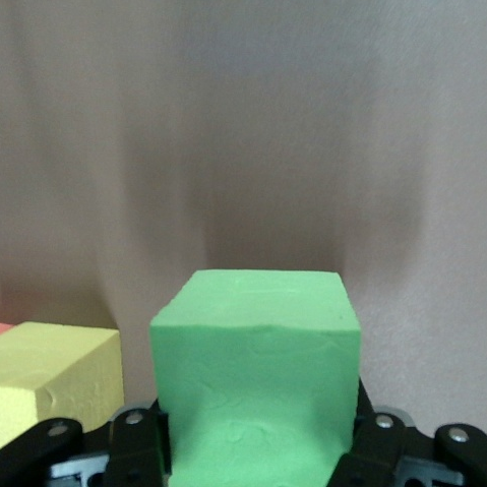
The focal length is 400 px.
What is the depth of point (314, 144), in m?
0.186
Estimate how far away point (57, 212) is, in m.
0.210
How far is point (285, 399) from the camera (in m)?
0.111
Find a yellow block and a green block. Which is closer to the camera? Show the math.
Yellow block: pixel (37, 372), depth ~ 17.3 cm
Green block: pixel (255, 347), depth ~ 10.8 cm
Depths: 10.8 < 17.3
Answer: green block
